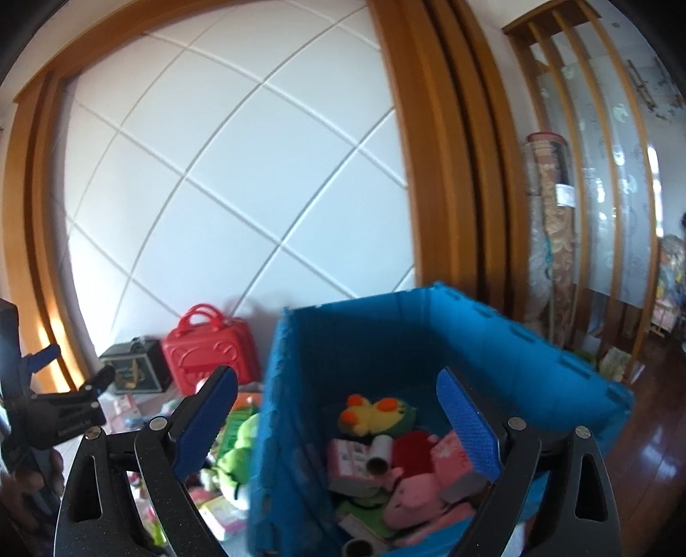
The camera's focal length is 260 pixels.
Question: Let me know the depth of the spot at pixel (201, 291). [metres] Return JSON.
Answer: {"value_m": 0.831}

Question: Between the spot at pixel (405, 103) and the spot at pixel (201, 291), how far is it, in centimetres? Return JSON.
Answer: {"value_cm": 93.4}

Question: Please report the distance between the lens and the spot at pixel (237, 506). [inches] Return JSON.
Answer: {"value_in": 12.1}

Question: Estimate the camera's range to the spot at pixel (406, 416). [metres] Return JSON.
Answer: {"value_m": 0.511}

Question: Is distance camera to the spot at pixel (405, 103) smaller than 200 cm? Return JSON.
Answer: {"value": true}

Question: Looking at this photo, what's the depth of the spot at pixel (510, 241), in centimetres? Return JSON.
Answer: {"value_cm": 82.5}

